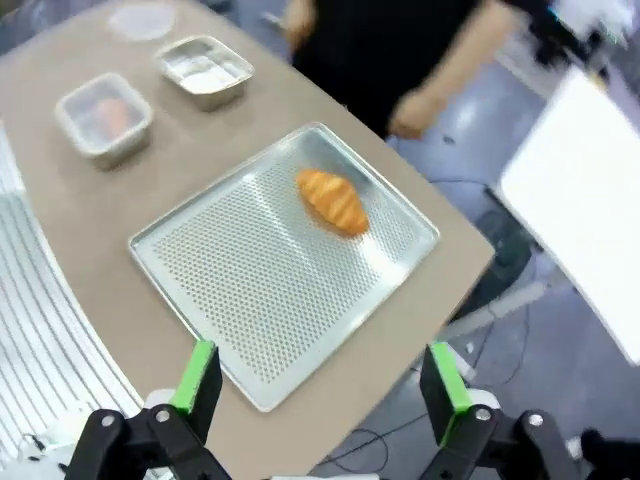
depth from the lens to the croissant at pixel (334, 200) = 54 cm
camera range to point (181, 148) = 58 cm
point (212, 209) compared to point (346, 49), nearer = Point (212, 209)
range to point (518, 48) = 307 cm
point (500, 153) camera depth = 216 cm
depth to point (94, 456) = 7 cm
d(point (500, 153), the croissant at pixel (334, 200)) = 207 cm
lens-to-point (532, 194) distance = 72 cm
